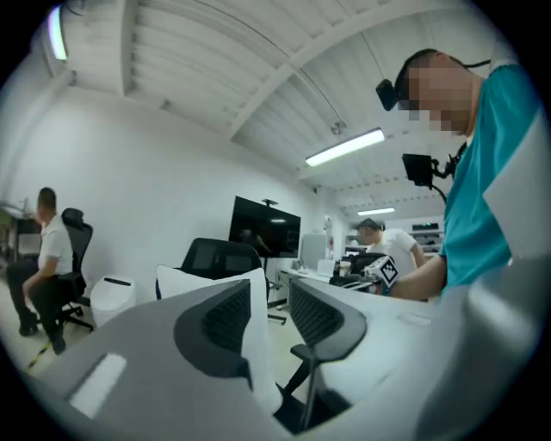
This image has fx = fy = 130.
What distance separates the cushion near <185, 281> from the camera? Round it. 0.33 meters
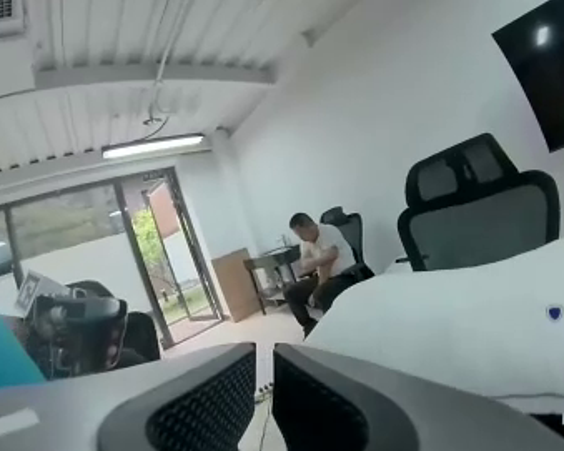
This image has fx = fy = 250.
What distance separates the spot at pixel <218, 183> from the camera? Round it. 3.83 meters
